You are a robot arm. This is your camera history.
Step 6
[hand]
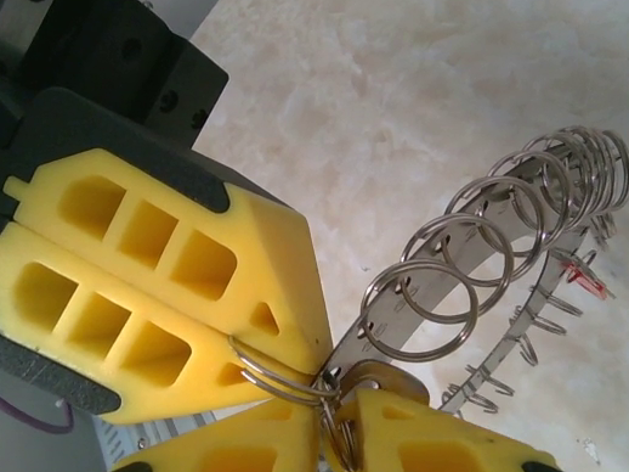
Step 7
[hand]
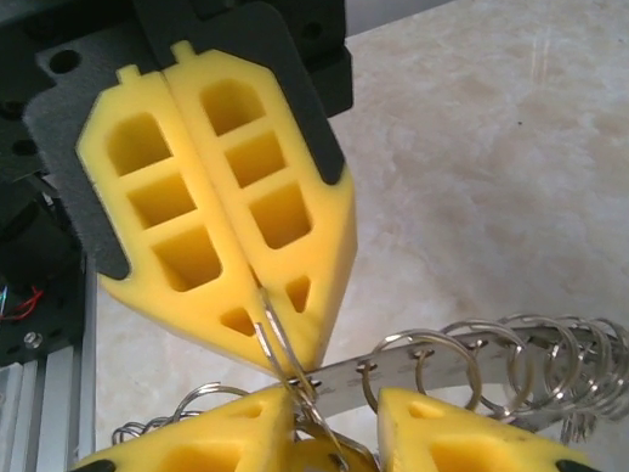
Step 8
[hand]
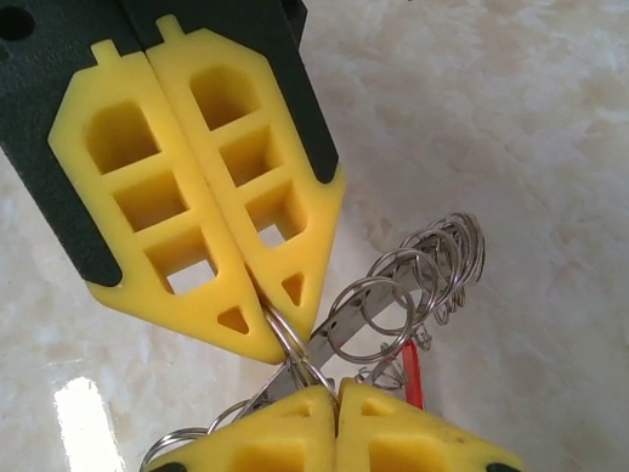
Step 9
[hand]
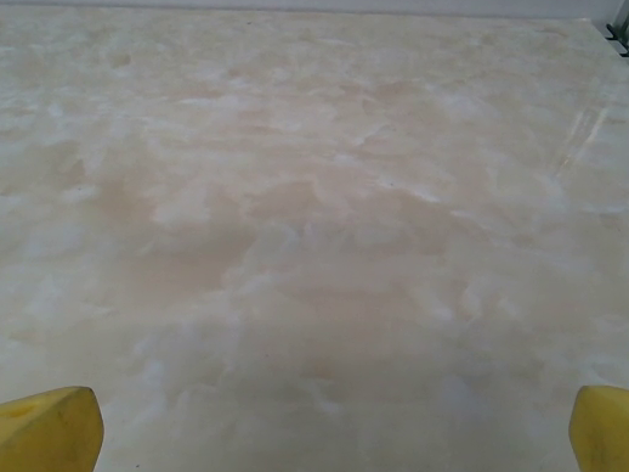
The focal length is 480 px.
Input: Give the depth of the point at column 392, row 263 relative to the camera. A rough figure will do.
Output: Roughly 9 inches.
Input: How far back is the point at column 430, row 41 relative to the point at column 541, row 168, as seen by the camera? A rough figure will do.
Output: 4 inches, approximately.
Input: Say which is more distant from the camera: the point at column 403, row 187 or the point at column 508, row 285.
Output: It's the point at column 403, row 187.
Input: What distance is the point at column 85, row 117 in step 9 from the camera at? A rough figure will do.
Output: 11 inches from the camera.
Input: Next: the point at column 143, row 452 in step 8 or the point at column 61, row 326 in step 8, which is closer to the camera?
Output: The point at column 143, row 452 in step 8 is nearer.
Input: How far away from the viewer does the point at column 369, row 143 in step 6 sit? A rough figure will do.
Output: Roughly 15 inches from the viewpoint.
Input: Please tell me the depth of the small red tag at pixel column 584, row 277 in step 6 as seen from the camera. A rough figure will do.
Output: 10 inches, roughly.
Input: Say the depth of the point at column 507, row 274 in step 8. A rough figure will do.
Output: Depth: 11 inches.
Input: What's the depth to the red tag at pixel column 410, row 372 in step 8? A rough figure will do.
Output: The red tag at pixel column 410, row 372 in step 8 sits about 10 inches away.
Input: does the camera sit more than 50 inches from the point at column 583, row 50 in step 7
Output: No.
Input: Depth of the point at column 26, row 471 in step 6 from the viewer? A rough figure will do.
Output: Depth: 20 inches.
